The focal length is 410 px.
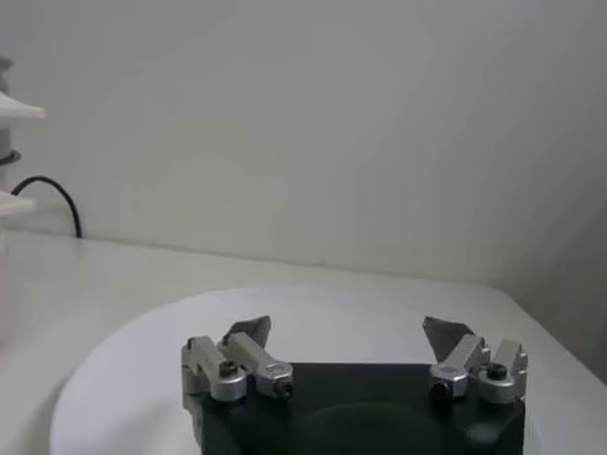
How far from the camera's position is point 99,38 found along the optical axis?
1.809ft

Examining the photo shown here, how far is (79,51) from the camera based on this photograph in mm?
557

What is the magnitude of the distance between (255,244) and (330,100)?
0.753 feet

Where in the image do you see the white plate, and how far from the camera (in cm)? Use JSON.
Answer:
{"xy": [338, 315], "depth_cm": 41.9}

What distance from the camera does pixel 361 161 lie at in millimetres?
566

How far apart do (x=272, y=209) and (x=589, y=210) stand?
1.535 feet

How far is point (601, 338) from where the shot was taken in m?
0.62

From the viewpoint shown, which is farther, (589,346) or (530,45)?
(589,346)

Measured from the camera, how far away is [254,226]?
23.44 inches

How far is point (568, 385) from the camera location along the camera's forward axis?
1.180 ft

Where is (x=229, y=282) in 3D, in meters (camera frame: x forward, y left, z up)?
(0.506, 0.091, -0.068)

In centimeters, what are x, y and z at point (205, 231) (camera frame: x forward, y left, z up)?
(60.0, 14.1, -0.6)

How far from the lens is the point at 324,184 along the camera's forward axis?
57.7 cm

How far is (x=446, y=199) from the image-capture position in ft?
1.89

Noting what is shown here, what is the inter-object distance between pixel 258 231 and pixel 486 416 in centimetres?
48.5

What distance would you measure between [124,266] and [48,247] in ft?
0.39

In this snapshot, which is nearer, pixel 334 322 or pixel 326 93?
pixel 334 322

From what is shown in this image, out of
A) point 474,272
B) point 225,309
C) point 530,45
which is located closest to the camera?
point 225,309
